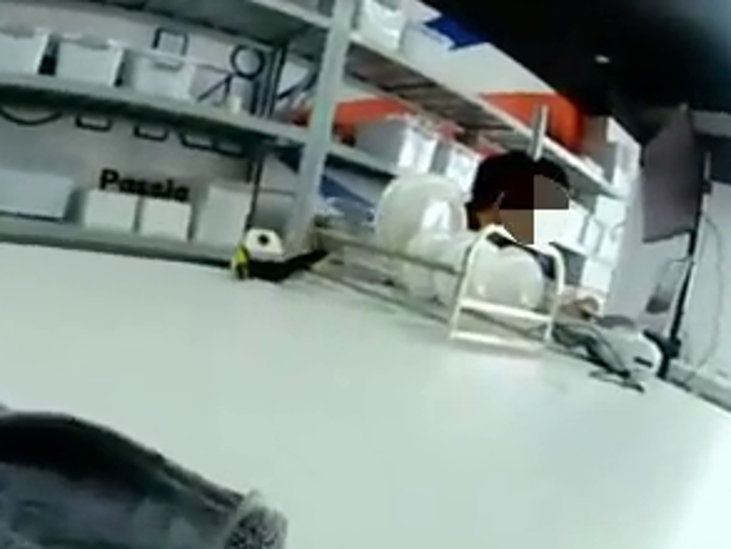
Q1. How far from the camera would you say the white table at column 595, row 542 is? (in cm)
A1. Roughly 23.6 cm from the viewpoint.

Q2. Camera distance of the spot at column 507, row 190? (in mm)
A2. The depth is 1649 mm.

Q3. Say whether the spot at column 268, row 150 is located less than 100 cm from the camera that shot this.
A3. No

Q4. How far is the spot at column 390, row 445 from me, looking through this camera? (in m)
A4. That's 0.300 m.

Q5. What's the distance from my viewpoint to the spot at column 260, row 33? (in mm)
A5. Around 2534 mm.

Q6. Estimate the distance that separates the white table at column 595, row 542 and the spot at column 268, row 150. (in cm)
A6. Close to 270.9 cm.

